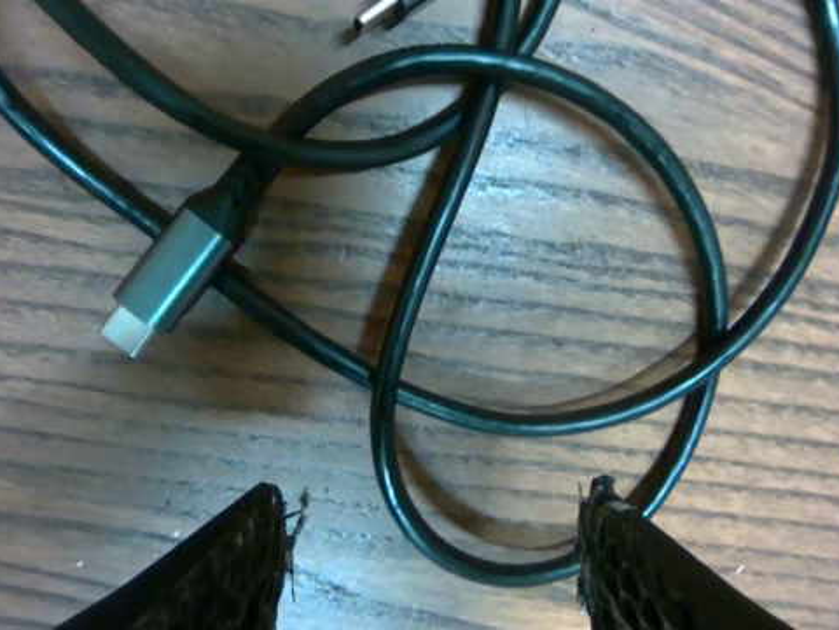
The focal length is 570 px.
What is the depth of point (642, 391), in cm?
13.0
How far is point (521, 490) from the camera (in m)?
0.130
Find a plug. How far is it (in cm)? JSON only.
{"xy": [163, 287], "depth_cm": 9.7}
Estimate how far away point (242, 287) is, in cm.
10.8
